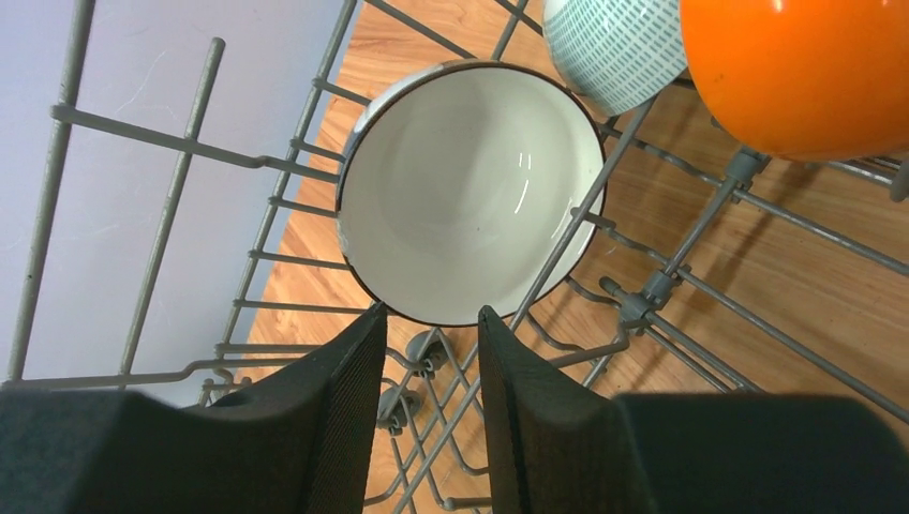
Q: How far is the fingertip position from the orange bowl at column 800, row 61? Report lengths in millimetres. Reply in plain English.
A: 120 millimetres.
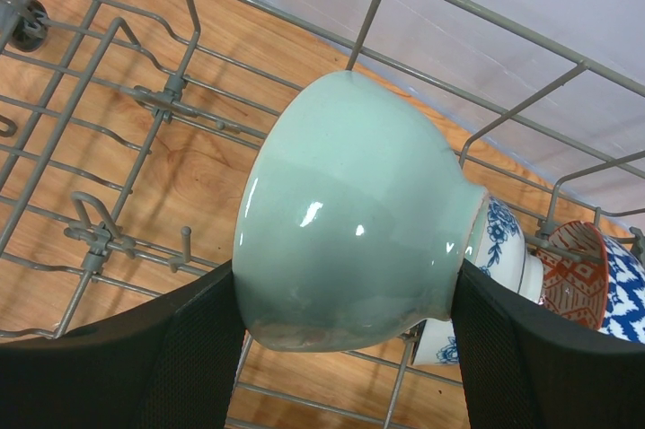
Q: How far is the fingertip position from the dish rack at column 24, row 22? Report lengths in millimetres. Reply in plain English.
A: 281 millimetres.
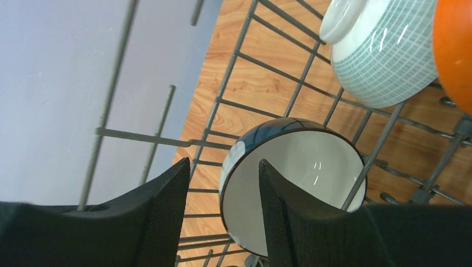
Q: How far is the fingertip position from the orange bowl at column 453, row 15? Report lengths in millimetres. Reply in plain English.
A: 136 millimetres.
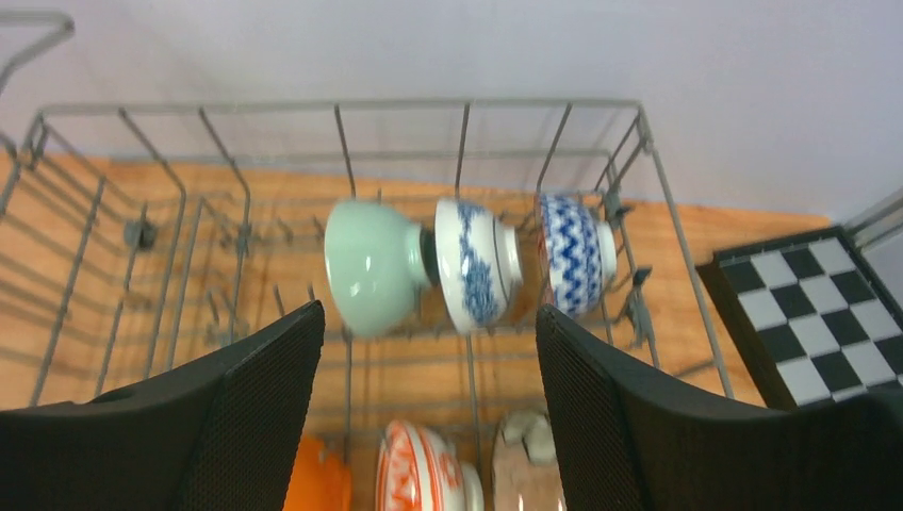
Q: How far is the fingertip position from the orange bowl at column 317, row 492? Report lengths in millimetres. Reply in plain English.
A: 218 millimetres.
